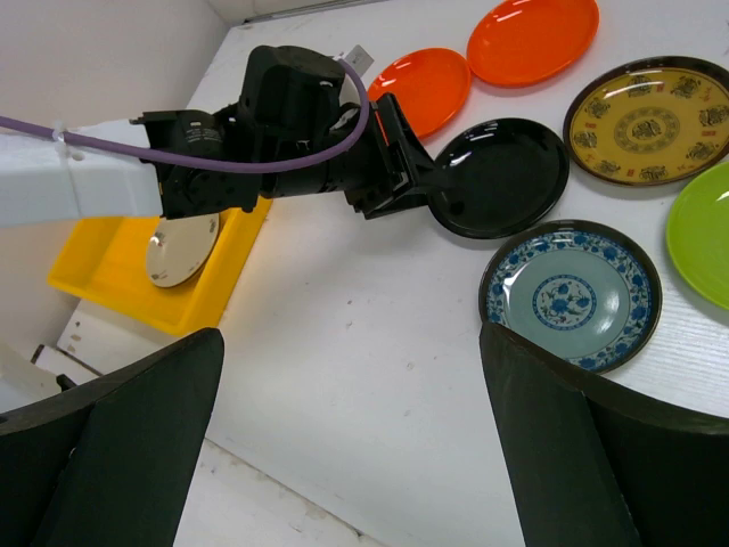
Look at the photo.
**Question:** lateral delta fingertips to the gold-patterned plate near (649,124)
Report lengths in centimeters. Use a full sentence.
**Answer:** The left-right offset of the gold-patterned plate near (649,124) with respect to the end effector is 28.2 cm right.

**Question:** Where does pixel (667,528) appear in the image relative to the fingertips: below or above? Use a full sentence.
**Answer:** Pixel (667,528) appears below the fingertips in the image.

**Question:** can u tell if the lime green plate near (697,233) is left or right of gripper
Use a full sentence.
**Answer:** The lime green plate near (697,233) lies to the gripper's right.

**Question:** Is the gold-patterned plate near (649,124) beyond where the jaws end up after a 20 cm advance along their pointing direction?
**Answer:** Yes

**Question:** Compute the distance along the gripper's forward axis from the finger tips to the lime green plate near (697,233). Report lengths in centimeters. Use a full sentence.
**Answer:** The fingertips would draw level with the lime green plate near (697,233) after a forward move of 18.6 cm.

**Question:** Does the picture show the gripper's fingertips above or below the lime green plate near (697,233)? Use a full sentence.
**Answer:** In the picture, the gripper's fingertips are below the lime green plate near (697,233).

